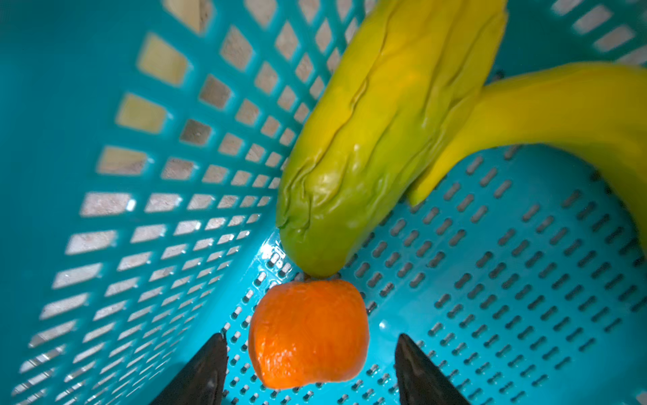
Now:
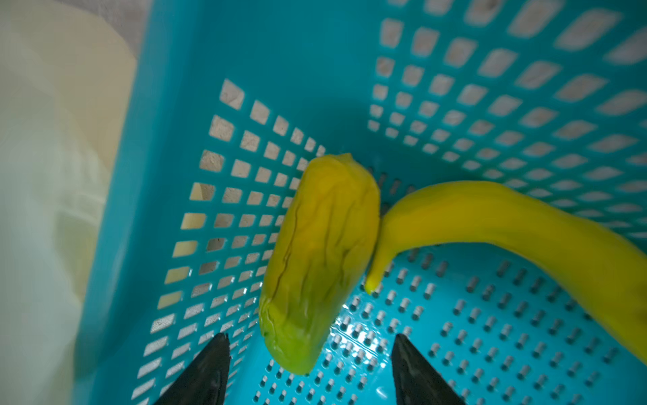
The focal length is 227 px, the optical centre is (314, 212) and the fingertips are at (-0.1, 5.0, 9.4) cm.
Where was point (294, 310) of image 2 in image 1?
[350, 183]
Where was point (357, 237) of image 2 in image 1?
[473, 84]
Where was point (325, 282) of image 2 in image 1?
[410, 146]
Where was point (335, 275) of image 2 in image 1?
[427, 138]
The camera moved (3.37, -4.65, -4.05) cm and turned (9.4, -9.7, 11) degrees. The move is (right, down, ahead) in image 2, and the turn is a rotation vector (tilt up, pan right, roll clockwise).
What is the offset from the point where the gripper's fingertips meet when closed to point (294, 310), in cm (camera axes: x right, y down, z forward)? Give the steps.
Same point in image 1: (350, 183)
Lens distortion: small
With the camera's turn undone = (350, 183) rotated by (-9.4, 9.7, -11) degrees = (387, 210)
Parallax in y = 210 - 310 = -100 px
Pixels from centre = 210 - 212 = -2 px
Depth = (focal length · move down - pixels from centre · move ahead) / parallax = (227 · (-4.65) - (-2) · (-4.05)) / (-100) = (-1055.55 - 8.1) / (-100) = -1063.65 / (-100) = 10.6 cm
Right of the camera ≈ -0.9 cm
Down from the camera ≈ 4.3 cm
Offset = (right, down, depth) - fingertips = (-0.9, 4.3, 10.6) - (-0.1, 5.0, 9.4) = (-0.8, -0.7, 1.2) cm
Between the fingers? maybe
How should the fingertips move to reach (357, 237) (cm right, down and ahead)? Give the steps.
Same point in image 1: (473, 84)
Lens distortion: small
With the camera's turn undone = (473, 84) rotated by (-9.4, 9.7, -11) degrees = (493, 85)
Parallax in y = 85 - 237 = -152 px
Pixels from centre = 85 - 212 = -127 px
Depth = (focal length · move down - pixels from centre · move ahead) / parallax = (227 · (-4.65) - (-127) · (-4.05)) / (-152) = (-1055.55 - 514.35) / (-152) = -1569.9 / (-152) = 10.3 cm
Right of the camera = (x - centre x) · depth / focal length = (357 - 314) · 10.3 / 227 = 2.0 cm
Down from the camera = (y - centre y) · depth / focal length = (237 - 212) · 10.3 / 227 = 1.1 cm
Offset = (right, down, depth) - fingertips = (2.0, 1.1, 10.3) - (-0.1, 5.0, 9.4) = (2.1, -3.9, 0.9) cm
Between the fingers? no
